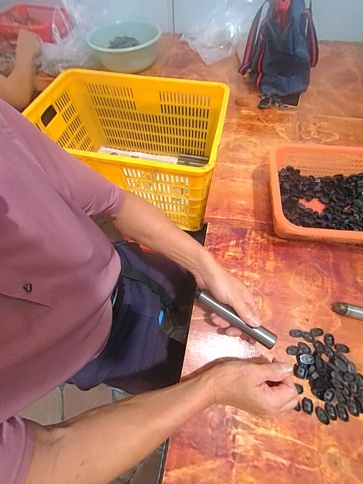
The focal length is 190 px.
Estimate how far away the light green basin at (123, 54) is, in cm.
82.1
